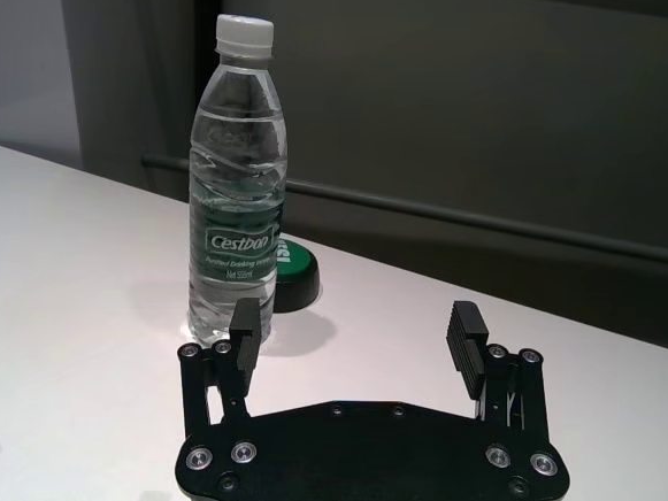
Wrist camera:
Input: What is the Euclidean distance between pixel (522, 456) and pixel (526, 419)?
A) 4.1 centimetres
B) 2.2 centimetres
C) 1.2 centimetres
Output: B
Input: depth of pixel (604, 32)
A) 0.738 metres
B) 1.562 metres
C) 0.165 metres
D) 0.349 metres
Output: A
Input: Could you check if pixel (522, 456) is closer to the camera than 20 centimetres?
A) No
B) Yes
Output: B
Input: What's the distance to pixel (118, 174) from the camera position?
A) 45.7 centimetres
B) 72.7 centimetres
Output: B
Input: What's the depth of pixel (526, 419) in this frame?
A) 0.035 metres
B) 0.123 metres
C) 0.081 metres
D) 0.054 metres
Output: B
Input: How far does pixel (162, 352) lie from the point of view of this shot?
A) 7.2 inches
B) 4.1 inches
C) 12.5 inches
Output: C
